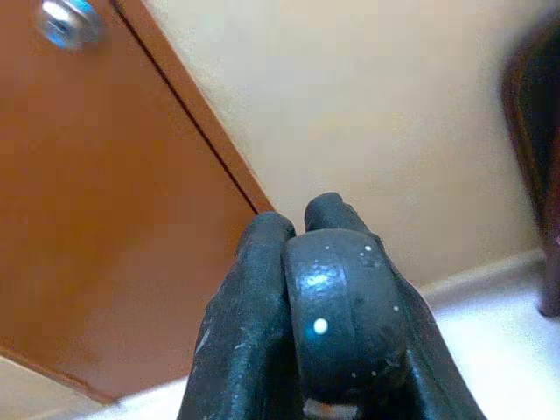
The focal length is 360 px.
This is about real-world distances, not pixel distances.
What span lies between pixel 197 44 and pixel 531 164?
21.42 inches

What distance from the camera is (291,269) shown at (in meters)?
0.062

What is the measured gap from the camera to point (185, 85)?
50.4cm

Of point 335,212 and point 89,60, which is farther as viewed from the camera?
point 89,60

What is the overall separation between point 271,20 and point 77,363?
38.53 inches

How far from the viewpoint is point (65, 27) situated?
0.431 m

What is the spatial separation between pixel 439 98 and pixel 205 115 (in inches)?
13.91

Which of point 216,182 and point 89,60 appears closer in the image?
point 89,60

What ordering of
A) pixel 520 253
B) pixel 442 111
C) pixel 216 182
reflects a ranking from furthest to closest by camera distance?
1. pixel 520 253
2. pixel 216 182
3. pixel 442 111

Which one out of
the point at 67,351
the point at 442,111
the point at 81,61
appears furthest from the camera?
the point at 67,351

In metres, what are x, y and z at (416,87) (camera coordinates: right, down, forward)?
(0.198, -0.175, 0.521)

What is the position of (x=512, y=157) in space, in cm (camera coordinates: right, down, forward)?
(38.8, -8.3, 59.8)

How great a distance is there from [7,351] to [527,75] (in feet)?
4.015

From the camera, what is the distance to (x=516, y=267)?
79.4 cm

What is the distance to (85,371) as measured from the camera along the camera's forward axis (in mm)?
972

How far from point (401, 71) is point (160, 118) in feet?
1.176

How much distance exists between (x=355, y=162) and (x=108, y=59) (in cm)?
39.7

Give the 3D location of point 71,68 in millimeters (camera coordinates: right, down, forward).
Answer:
(-279, -182, 468)

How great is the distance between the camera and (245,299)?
0.060 metres

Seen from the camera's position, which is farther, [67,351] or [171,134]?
[67,351]

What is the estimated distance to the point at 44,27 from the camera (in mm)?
429

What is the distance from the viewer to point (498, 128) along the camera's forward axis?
1.847 ft

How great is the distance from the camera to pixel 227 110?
0.537m
